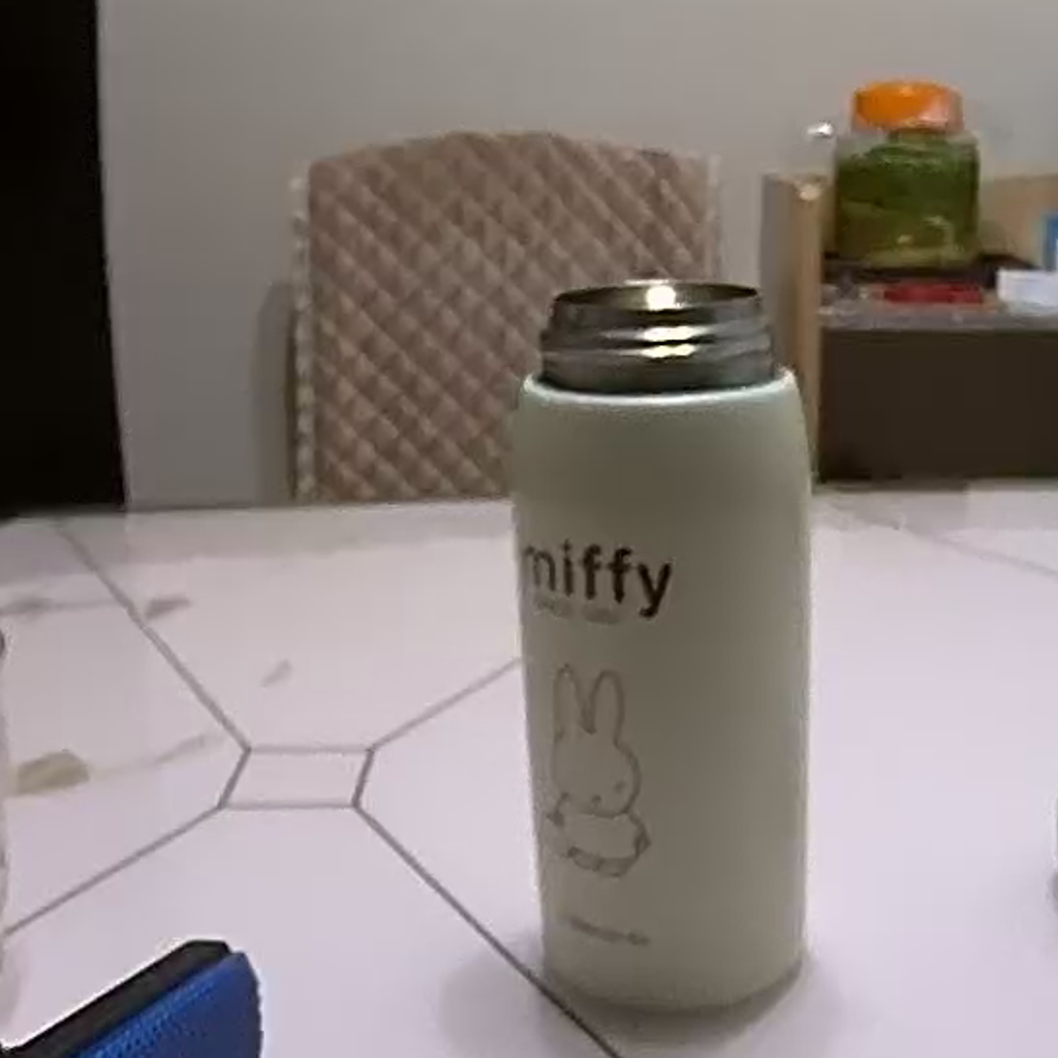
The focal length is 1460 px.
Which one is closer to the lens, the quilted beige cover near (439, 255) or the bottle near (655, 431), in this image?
bottle
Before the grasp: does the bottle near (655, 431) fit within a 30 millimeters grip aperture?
no
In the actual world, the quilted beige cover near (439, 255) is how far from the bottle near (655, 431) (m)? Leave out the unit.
1.153
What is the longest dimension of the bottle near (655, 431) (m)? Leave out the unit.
0.166
